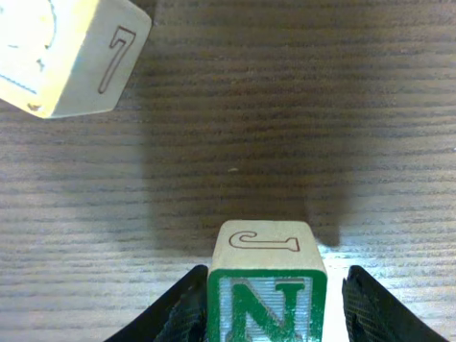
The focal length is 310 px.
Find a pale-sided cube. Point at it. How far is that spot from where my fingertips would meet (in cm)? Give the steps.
Where the fingertips would meet: pixel (272, 283), depth ≈ 9.5 cm
Pale-sided cube: pixel (267, 275), depth ≈ 7.6 cm
Ahead = object depth − fingertip depth = 7.6 − 9.5 = -1.9 cm
Right of the fingertips ≈ -0.1 cm
Down from the fingertips ≈ -0.9 cm
Straight-line distance = √(ahead² + right² + down²) = √((-1.9)² + (-0.1)² + (-0.9)²) = 2.1 cm
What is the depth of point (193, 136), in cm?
9.6
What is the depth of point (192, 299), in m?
0.08
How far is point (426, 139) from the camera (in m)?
0.10
